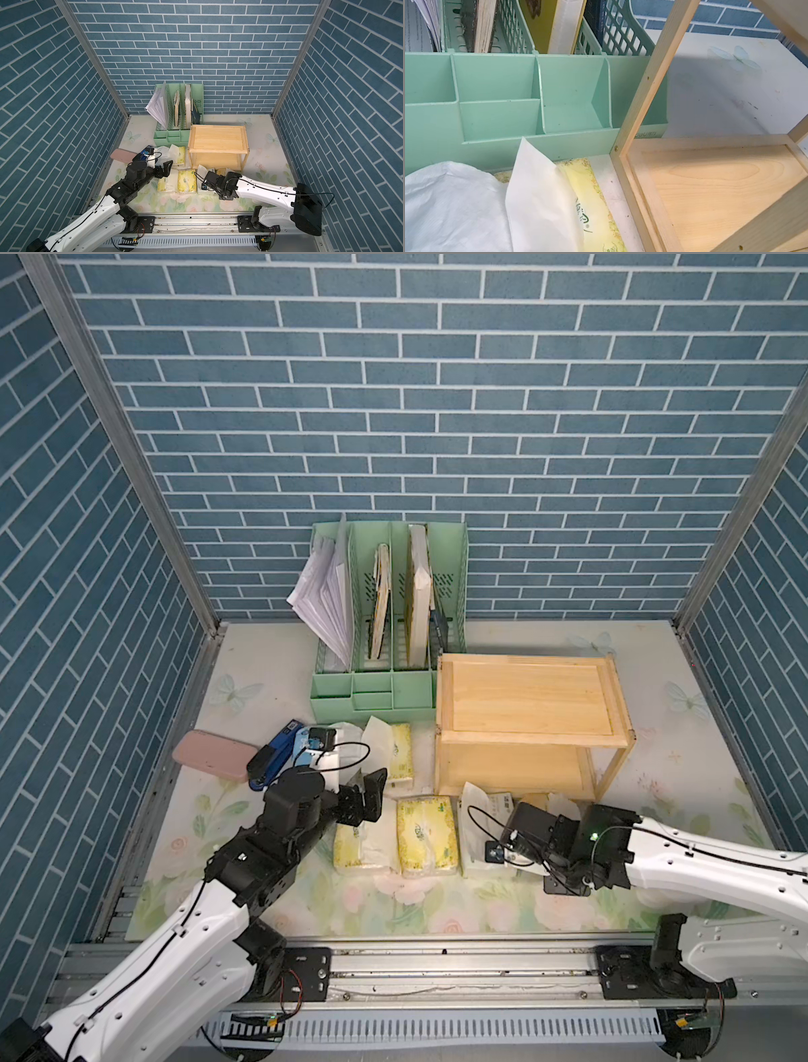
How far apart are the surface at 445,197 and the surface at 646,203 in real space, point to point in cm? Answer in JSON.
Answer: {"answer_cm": 19.1}
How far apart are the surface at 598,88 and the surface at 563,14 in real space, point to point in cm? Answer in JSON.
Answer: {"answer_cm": 9.3}
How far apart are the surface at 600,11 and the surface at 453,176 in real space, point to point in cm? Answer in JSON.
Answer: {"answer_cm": 28.4}
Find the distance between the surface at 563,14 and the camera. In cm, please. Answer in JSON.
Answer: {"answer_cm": 36.3}
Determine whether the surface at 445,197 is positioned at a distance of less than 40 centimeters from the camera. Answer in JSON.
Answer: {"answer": true}
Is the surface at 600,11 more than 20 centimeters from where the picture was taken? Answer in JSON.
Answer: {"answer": true}
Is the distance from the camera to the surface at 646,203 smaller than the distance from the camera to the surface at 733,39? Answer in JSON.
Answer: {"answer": true}
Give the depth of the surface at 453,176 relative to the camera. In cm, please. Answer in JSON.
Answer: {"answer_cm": 19.4}
